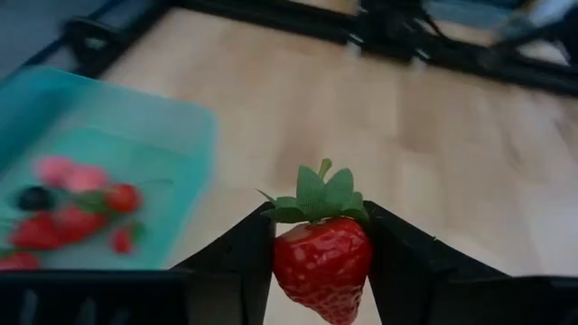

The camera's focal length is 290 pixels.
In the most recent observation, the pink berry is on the left.
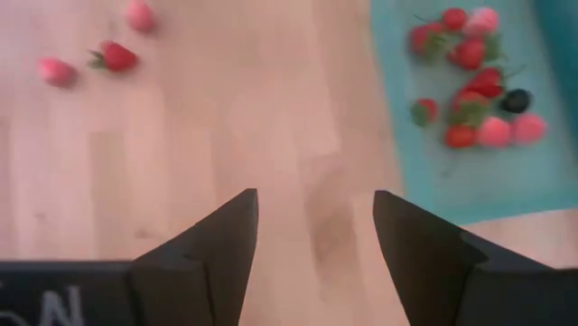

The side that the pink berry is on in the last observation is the left.
